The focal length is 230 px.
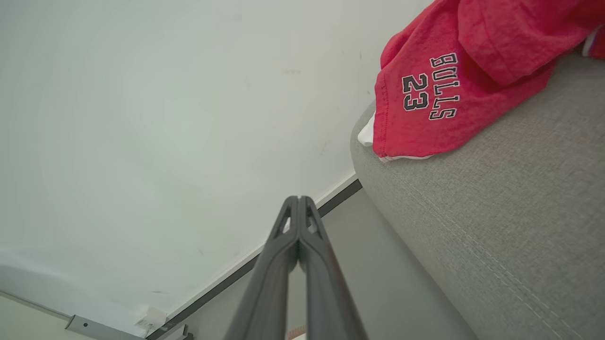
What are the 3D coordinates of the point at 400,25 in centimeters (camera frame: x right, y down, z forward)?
(24.7, -40.5, 55.7)

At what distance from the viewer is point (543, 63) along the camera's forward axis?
150 mm

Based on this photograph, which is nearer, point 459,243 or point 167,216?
point 459,243

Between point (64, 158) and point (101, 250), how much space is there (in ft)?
1.100

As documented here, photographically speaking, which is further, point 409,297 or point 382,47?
point 382,47

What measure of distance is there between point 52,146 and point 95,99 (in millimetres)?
189

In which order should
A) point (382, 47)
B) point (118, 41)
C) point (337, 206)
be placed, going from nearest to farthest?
1. point (118, 41)
2. point (382, 47)
3. point (337, 206)

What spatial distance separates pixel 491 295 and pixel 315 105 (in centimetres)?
56.3

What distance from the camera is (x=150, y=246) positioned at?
77.8 centimetres

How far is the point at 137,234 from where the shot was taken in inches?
29.45

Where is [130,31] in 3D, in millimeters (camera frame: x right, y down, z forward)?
(-372, -343, 482)

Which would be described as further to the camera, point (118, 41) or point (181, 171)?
point (181, 171)

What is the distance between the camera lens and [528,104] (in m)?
0.187

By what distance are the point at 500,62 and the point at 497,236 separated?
0.132 m

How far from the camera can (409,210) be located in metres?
0.267

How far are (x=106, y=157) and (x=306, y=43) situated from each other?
0.602 metres

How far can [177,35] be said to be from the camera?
1.640 feet

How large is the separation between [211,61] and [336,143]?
0.392 m

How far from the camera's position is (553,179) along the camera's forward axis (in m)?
0.151

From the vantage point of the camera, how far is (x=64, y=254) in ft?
2.422

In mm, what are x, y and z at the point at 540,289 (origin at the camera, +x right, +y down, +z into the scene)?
(156, 66, 140)

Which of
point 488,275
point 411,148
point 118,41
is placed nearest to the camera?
point 488,275

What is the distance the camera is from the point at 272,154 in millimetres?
681
